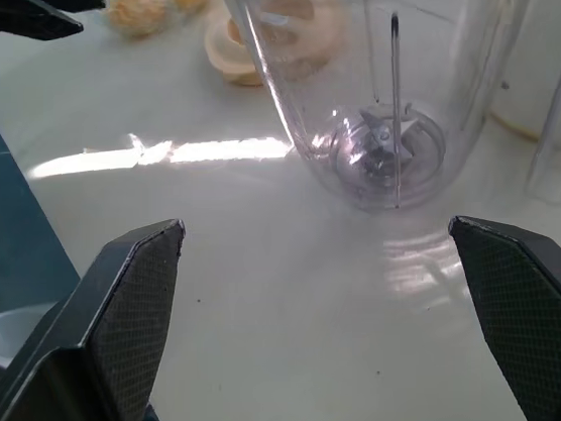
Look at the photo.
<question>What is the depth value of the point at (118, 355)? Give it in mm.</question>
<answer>64 millimetres</answer>
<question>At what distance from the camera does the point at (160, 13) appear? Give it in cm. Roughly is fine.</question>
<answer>43 centimetres</answer>
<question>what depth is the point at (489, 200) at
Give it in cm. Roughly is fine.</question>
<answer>24 centimetres</answer>
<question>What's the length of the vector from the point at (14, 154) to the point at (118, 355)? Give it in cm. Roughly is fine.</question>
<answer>43 centimetres</answer>
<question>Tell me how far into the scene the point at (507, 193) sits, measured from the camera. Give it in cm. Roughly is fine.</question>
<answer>24 centimetres</answer>
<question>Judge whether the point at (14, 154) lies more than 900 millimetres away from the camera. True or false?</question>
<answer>false</answer>
